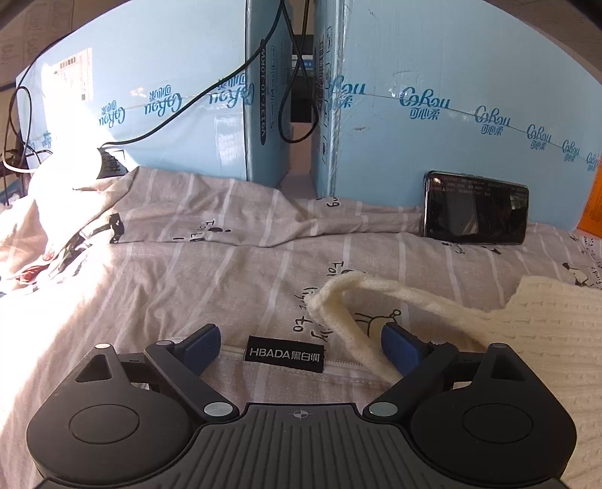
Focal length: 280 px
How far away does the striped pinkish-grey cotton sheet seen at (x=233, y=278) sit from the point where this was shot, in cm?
The striped pinkish-grey cotton sheet seen at (x=233, y=278) has a depth from the camera of 20.2 centimeters.

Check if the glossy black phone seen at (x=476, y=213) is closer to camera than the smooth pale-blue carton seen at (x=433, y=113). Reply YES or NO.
NO.

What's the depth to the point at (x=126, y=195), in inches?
In this image, the depth of the point at (x=126, y=195) is roughly 9.7 inches.

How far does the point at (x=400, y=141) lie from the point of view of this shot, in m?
The point at (x=400, y=141) appears at a camera distance of 0.235 meters.

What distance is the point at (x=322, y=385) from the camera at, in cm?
The point at (x=322, y=385) sits 13.8 centimeters from the camera.

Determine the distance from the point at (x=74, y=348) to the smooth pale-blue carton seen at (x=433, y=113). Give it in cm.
The vector from the point at (x=74, y=348) to the smooth pale-blue carton seen at (x=433, y=113) has a length of 35.0 centimeters.

